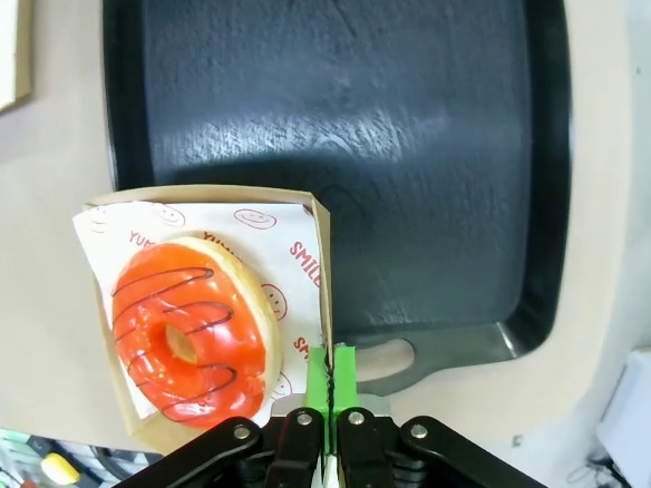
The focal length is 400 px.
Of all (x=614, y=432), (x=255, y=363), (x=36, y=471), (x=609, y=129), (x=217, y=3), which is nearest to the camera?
(x=255, y=363)

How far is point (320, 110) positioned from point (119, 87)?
0.414ft

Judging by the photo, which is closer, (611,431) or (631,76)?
(631,76)

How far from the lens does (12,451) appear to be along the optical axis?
50.7 cm

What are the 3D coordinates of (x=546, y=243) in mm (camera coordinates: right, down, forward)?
(151, -2, 248)

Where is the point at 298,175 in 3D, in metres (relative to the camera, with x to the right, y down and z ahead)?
(-0.017, -0.042, 0.247)

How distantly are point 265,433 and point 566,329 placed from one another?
11.23 inches

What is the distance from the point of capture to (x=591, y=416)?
55.39 inches

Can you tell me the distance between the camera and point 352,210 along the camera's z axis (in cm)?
25.3

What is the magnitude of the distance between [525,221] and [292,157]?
0.533 feet

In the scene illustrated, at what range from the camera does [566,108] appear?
8.35 inches

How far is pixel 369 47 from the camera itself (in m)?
0.225

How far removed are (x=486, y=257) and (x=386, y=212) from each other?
7.9 cm

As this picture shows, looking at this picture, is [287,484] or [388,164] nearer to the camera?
[287,484]

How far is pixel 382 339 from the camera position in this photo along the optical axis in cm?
28.0

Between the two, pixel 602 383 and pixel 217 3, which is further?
pixel 602 383

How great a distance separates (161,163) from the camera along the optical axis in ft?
0.798

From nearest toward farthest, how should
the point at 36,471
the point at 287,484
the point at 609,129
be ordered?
the point at 287,484 → the point at 609,129 → the point at 36,471

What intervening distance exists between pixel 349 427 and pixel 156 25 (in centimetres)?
25.2

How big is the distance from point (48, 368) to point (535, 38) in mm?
471

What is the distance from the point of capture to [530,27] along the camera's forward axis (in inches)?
8.54

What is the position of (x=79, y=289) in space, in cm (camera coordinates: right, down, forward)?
(-19.3, 3.3, 27.5)

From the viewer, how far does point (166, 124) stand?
0.775ft
